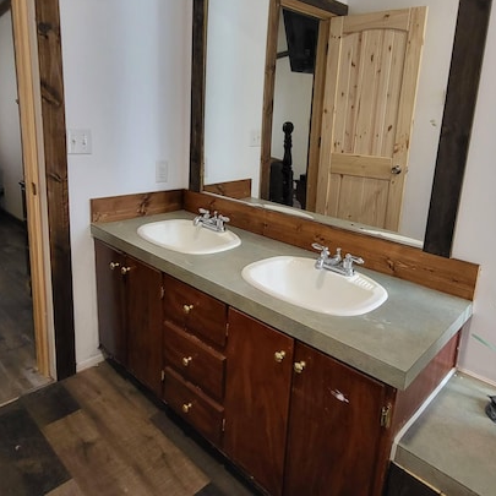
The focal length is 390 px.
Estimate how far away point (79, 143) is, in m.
1.855
